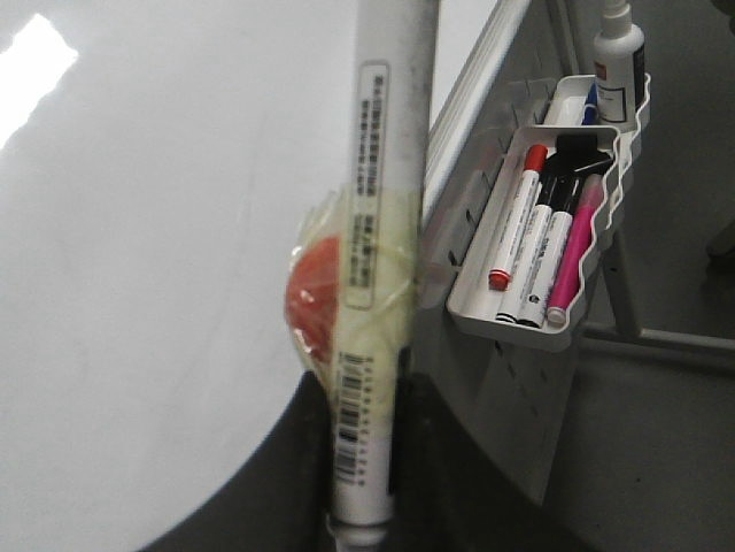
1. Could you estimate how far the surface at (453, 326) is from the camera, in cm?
41.7 cm
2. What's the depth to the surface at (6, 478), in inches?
7.3 in
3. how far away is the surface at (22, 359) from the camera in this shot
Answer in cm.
20.0 cm
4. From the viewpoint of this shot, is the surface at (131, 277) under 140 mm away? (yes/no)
No
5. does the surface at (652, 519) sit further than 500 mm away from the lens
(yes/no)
Yes
